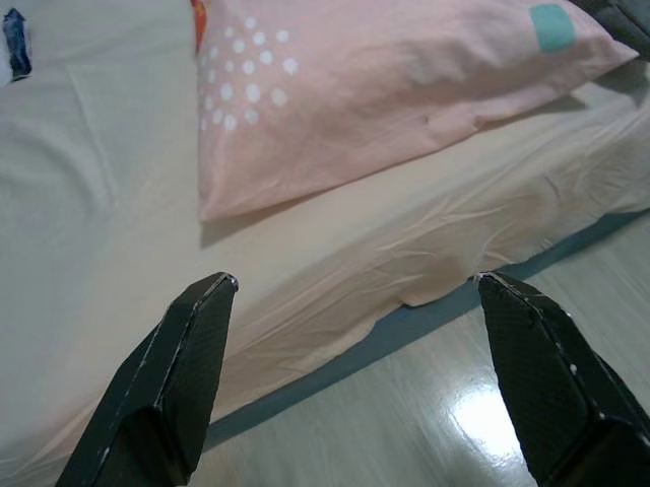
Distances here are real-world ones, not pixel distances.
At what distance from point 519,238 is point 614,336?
378mm

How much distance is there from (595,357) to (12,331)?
23.80 inches

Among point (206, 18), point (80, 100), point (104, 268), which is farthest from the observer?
point (80, 100)

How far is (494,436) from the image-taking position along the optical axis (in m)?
0.687

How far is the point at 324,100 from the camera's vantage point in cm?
38.1

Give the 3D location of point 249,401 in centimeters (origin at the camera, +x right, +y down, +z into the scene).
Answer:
(-11.1, 21.8, 56.8)

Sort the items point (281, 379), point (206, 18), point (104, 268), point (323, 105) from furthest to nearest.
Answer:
point (281, 379) → point (104, 268) → point (206, 18) → point (323, 105)

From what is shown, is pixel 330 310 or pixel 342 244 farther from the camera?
pixel 330 310

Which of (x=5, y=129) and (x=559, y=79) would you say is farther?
(x=5, y=129)

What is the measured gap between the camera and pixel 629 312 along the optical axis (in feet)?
2.479

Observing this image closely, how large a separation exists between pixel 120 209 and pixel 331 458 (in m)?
0.537

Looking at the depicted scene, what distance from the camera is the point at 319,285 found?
0.423 metres

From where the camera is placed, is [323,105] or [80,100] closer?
[323,105]

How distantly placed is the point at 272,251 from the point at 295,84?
0.540 ft

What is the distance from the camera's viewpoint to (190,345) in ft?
0.256

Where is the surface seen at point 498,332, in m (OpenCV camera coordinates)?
(0.041, 0.022, 0.100)

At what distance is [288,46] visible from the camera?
37.4 cm

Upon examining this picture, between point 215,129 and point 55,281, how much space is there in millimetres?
307

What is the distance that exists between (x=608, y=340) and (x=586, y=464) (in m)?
0.822

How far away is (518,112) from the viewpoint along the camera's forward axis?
424 mm

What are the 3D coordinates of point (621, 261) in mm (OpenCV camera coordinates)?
(571, 34, 805)

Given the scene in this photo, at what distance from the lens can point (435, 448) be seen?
695mm

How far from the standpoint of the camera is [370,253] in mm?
420
